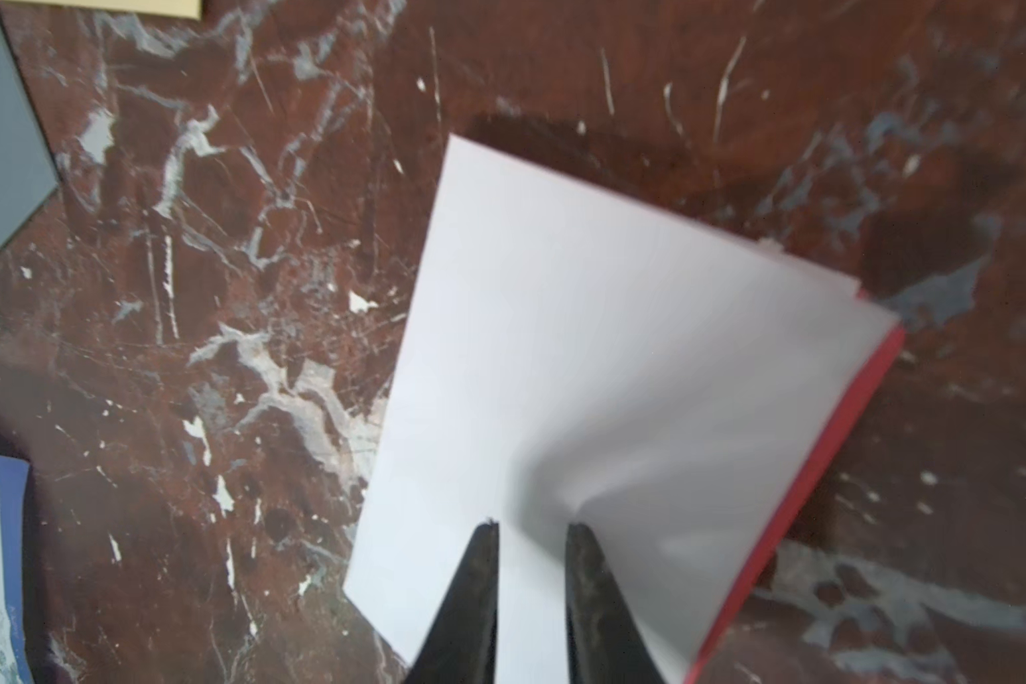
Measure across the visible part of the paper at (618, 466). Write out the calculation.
Actual size ≈ 9.1 cm
Endpoints: (393, 386), (784, 525)
Size in the image = sqrt((784 - 393)^2 + (525 - 386)^2) = 415 px
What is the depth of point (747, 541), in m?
0.08
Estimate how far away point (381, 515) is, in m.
0.13
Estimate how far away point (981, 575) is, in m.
0.08
